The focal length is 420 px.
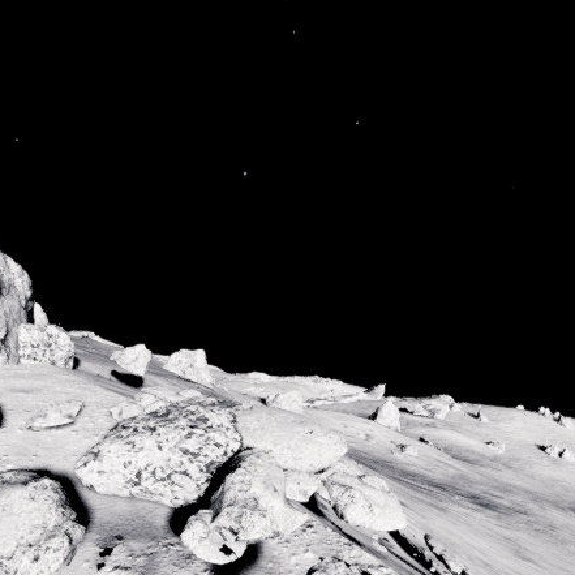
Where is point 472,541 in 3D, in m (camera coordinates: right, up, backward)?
(6.25, -8.62, -13.39)

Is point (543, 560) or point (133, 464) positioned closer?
point (133, 464)

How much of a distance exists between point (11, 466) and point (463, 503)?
26.0 m

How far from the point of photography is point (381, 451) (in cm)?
3482

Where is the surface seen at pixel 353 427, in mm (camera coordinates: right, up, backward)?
(6649, -13992, -40254)

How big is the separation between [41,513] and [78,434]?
7.21 feet

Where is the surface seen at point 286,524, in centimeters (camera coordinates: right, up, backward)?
(0, -203, -344)

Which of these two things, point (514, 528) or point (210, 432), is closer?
point (210, 432)

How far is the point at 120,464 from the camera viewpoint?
4.10 metres

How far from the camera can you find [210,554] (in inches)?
119

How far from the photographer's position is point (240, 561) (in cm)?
362

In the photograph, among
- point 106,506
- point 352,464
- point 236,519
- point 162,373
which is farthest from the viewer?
point 162,373

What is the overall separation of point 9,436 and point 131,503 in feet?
5.73

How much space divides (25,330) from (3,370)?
93 cm

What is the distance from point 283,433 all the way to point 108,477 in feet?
6.48

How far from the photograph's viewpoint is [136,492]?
4.00 meters

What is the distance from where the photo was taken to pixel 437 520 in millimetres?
13806

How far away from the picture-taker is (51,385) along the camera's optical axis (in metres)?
6.15

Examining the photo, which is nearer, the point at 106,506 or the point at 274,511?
the point at 274,511

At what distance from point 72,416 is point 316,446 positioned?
9.85 feet

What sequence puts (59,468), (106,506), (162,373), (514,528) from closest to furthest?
(106,506)
(59,468)
(162,373)
(514,528)

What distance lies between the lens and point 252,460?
4.06 meters

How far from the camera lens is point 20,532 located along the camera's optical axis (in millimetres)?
2782
